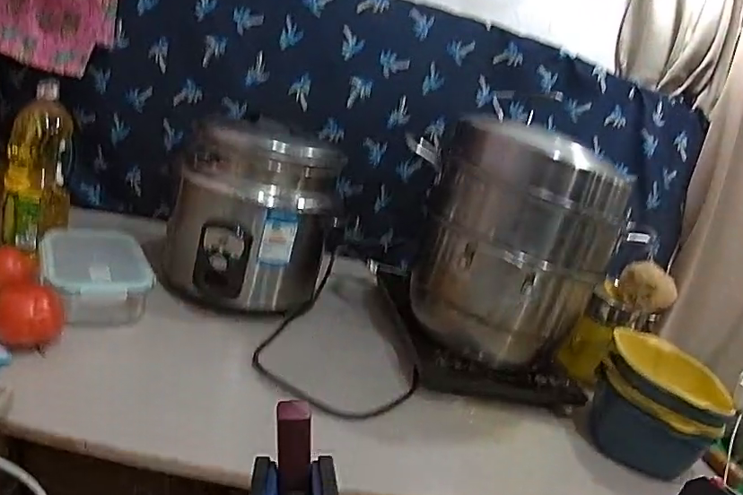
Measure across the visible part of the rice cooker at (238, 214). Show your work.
Physical size ≈ 22.4 cm
Edge pixels: (177, 196), (326, 241)
Apparent size = √((326 − 177)² + (241 − 196)²) = 156 px
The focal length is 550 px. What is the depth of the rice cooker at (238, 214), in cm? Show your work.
Depth = focal length × physical size / apparent size = 550 × 22.4 / 156 = 79.0 cm
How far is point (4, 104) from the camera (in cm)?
89.1
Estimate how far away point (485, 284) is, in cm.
68.5
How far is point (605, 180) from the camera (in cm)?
60.5
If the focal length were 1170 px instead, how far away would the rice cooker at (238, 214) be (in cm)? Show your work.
Depth = focal length × physical size / apparent size = 1170 × 22.4 / 156 = 168.0 cm
